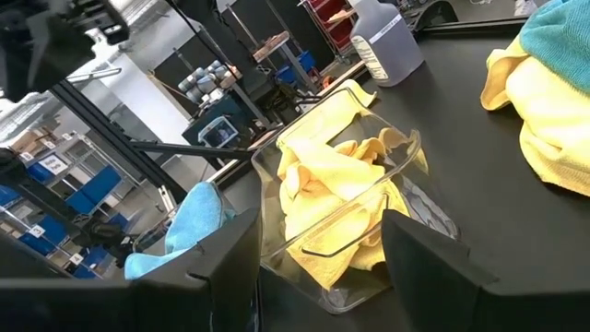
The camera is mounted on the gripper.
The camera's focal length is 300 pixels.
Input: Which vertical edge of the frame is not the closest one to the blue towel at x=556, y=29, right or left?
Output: left
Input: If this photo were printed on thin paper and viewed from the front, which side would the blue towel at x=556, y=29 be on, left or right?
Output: right
